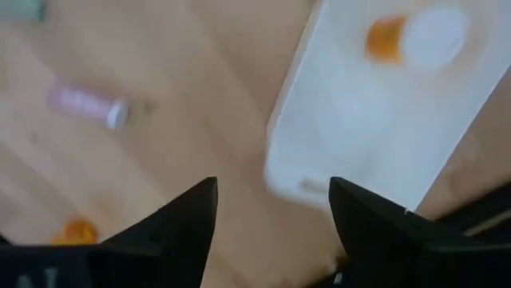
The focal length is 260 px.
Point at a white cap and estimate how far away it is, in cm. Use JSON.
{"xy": [433, 39], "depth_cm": 18.3}
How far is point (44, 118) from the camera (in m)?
0.257
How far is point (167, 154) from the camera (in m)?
0.278
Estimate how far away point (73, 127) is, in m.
0.262
